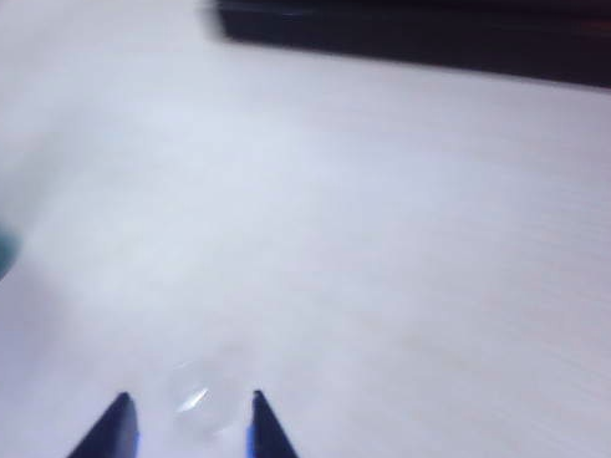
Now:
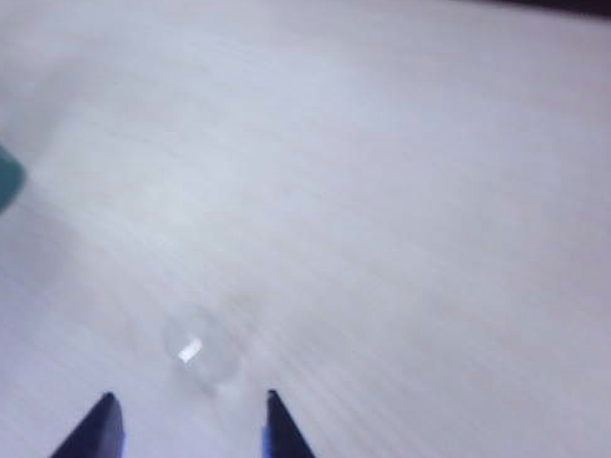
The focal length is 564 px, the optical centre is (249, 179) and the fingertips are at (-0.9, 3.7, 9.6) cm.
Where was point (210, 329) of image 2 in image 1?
[207, 377]
